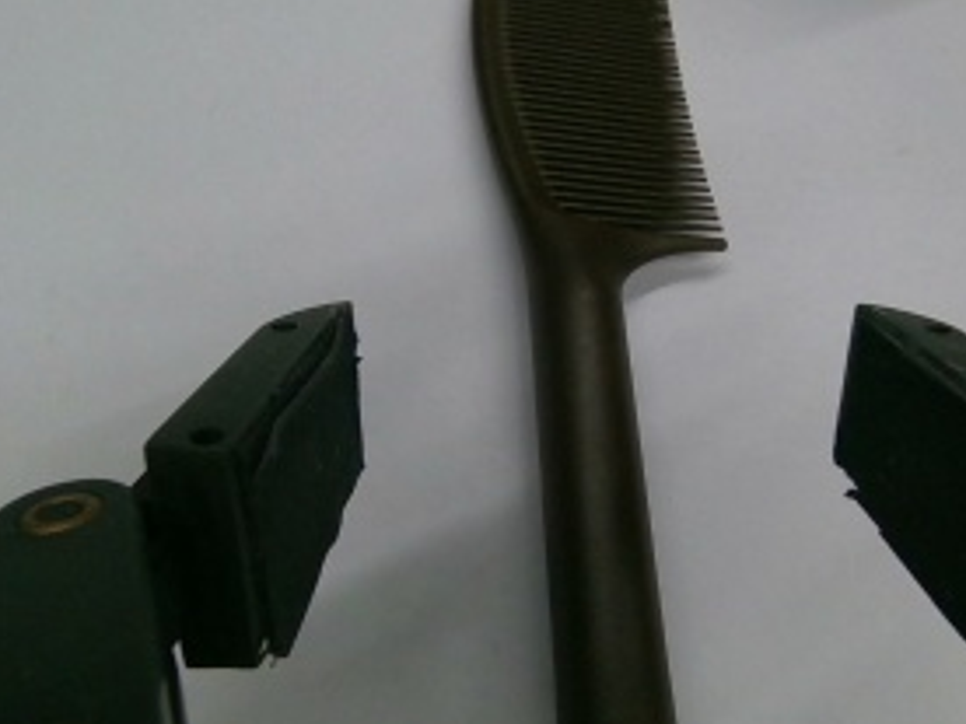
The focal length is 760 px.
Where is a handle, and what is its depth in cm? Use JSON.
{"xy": [617, 715], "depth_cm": 12.1}
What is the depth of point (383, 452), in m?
0.142
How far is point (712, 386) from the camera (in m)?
0.160
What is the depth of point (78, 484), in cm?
7.2
